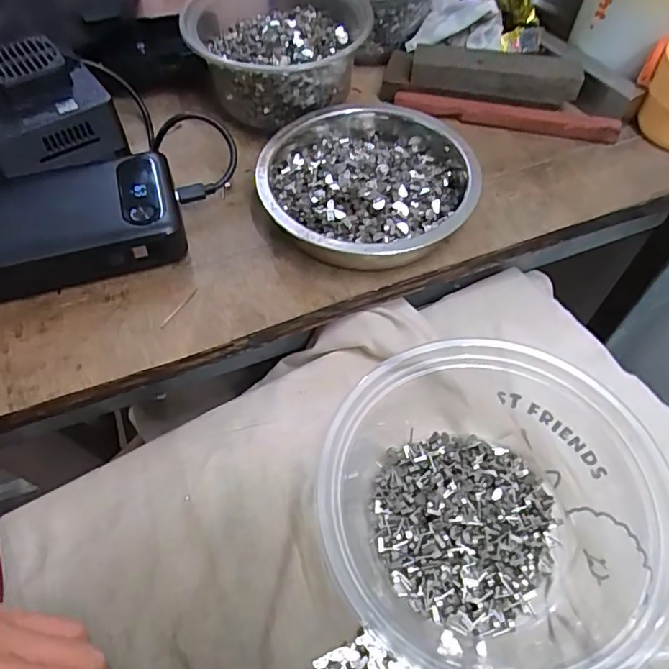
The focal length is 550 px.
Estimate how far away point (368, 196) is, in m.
0.298
